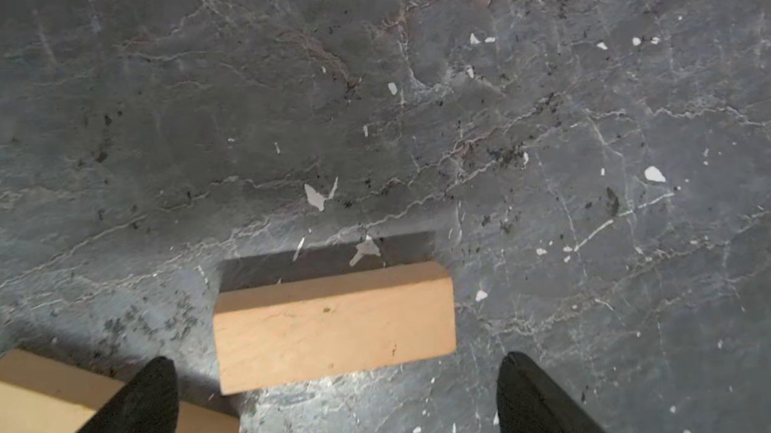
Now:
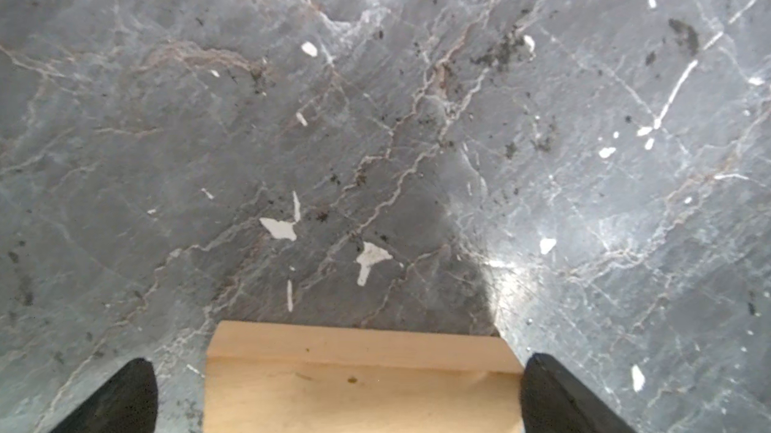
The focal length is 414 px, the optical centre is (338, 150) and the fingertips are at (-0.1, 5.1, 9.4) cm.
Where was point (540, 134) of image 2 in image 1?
[507, 219]
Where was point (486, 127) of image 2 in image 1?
[478, 198]
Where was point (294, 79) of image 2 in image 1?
[374, 102]
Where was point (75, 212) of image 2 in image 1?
[173, 111]
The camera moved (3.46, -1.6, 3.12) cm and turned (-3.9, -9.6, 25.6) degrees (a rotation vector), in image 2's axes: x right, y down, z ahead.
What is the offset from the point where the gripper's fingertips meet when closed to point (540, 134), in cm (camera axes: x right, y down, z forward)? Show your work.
Match in image 1: (507, 219)
Lens distortion: small
With the camera's turn undone = (507, 219) rotated by (3.9, 9.6, -25.6) degrees = (601, 93)
Shift in x = 601 - 540 = 61 px
Pixels from centre = 601 - 338 = 263 px
Depth = (focal length × move right - pixels from centre × move ahead) / shift = (414 × 3.46 - 263 × 3.12) / 61 = (1432.44 - 820.56) / 61 = 611.88 / 61 = 10.0 cm
Right of the camera = (x - centre x) × depth / focal length = (540 - 338) × 10.0 / 414 = 4.9 cm
Down from the camera = (y - centre y) × depth / focal length = (134 - 150) × 10.0 / 414 = -0.4 cm
From the fingertips = (right, down, depth) - fingertips = (4.9, -0.4, 10.0) - (-0.1, 5.1, 9.4) = (5.0, -5.5, 0.6) cm
Between the fingers? no
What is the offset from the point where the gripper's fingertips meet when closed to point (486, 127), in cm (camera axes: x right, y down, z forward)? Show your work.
Match in image 1: (478, 198)
Lens distortion: small
With the camera's turn undone = (478, 198) rotated by (3.9, 9.6, -25.6) degrees = (560, 87)
Shift in x = 560 - 486 = 74 px
Pixels from centre = 560 - 338 = 222 px
Depth = (focal length × move right - pixels from centre × move ahead) / shift = (414 × 3.46 - 222 × 3.12) / 74 = (1432.44 - 692.64) / 74 = 739.8 / 74 = 10.0 cm
Right of the camera = (x - centre x) × depth / focal length = (486 - 338) × 10.0 / 414 = 3.6 cm
Down from the camera = (y - centre y) × depth / focal length = (127 - 150) × 10.0 / 414 = -0.6 cm
From the fingertips = (right, down, depth) - fingertips = (3.6, -0.6, 10.0) - (-0.1, 5.1, 9.4) = (3.7, -5.7, 0.6) cm
Between the fingers? no
